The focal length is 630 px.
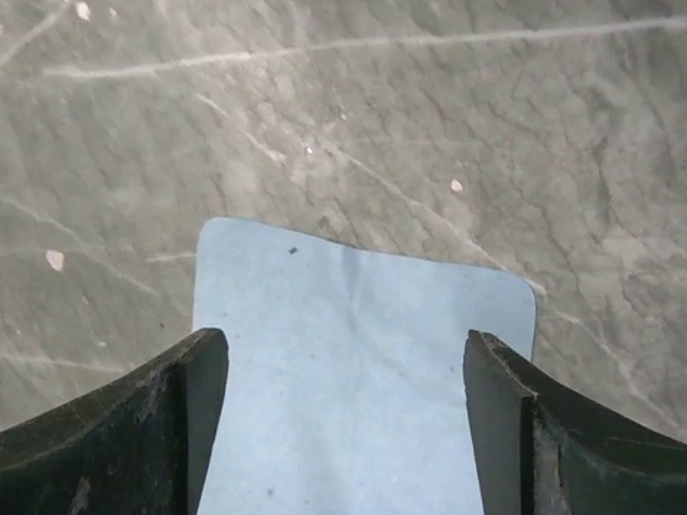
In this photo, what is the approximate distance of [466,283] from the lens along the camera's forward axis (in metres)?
0.217

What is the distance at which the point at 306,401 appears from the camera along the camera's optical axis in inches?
9.64

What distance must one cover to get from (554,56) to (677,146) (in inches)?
1.86

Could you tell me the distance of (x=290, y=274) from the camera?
9.49 inches

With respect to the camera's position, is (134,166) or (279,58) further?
(134,166)

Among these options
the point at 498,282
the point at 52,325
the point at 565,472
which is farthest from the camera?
the point at 52,325

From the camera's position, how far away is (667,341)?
0.195 meters

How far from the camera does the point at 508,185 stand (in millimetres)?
209

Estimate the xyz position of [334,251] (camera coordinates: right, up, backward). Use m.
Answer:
(-0.003, 0.002, -0.231)

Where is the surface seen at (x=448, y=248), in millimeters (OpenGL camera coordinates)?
(37, 3, -218)

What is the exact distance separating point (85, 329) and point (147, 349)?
3.3 centimetres

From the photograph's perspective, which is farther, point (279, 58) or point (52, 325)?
point (52, 325)

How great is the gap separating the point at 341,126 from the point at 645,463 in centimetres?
17.8

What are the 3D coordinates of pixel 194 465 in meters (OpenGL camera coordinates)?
(-0.029, -0.041, -0.123)

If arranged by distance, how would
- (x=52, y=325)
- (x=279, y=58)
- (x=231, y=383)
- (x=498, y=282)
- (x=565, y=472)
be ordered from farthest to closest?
(x=52, y=325) > (x=231, y=383) > (x=279, y=58) > (x=498, y=282) > (x=565, y=472)

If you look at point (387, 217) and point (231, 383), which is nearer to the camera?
point (387, 217)

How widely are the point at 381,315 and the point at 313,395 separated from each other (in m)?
0.044

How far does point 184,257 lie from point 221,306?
2.6 cm

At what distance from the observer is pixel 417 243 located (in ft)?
0.728

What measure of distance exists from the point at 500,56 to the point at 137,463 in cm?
16.9

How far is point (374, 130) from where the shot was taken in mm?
224

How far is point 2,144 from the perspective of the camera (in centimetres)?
28.7

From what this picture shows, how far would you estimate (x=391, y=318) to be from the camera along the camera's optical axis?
228 millimetres
